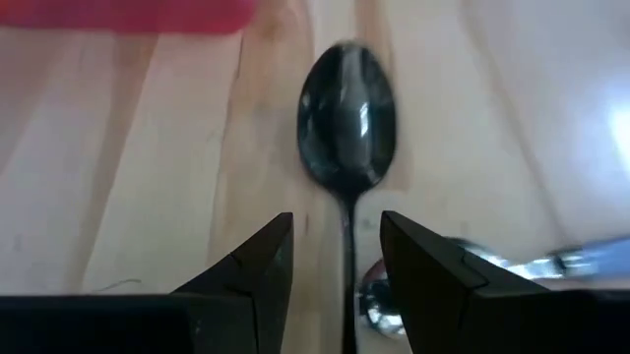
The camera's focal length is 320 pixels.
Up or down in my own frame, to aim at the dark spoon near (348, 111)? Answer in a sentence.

Go up.

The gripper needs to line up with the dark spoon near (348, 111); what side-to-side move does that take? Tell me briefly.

Something like 0.4 cm right.

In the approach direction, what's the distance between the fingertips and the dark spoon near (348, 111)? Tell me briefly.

3.5 cm forward.

